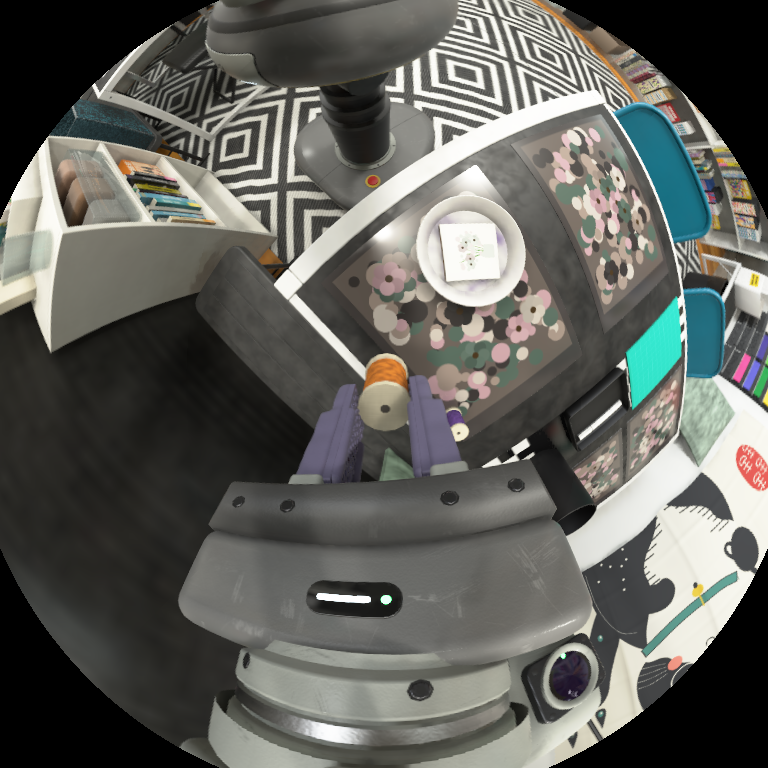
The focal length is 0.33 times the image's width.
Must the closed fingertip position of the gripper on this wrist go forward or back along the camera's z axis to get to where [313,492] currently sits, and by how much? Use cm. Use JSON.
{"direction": "back", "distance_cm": 8.9}

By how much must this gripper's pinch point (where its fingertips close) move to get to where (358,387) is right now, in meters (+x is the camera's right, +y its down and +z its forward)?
(-0.078, 0.001, 0.605)

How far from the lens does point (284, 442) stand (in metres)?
0.749

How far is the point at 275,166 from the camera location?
74.9 cm

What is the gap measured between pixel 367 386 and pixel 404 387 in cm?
2.2

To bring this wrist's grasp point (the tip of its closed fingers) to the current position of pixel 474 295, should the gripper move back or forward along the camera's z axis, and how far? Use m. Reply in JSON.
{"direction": "forward", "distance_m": 0.161}

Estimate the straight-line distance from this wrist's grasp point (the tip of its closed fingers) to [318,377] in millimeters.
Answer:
626

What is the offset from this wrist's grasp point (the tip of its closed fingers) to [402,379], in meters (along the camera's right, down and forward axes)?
(0.010, -0.013, 0.002)

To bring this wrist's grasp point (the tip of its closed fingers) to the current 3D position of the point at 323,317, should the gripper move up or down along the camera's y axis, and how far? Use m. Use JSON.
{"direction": "up", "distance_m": 0.105}

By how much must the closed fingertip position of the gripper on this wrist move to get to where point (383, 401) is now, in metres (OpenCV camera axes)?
(-0.001, 0.000, -0.011)

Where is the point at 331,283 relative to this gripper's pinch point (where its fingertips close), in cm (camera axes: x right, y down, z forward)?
(-7.3, -14.8, 16.8)

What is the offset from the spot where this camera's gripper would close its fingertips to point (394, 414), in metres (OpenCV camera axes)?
(0.005, 0.008, -0.007)

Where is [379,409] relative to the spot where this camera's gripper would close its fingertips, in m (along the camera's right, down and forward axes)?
(-0.004, 0.005, -0.008)

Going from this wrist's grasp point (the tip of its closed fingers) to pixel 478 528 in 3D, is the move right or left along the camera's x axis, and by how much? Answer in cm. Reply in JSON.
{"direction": "right", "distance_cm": 2.0}

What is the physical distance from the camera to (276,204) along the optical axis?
0.840 meters

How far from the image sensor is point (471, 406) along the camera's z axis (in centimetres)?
40.5

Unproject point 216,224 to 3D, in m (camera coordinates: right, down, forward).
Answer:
(-0.529, -0.504, 0.558)

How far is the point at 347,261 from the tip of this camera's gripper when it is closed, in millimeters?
237

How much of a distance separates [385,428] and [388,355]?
0.055 meters

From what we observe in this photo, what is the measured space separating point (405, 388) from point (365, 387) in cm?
2.4
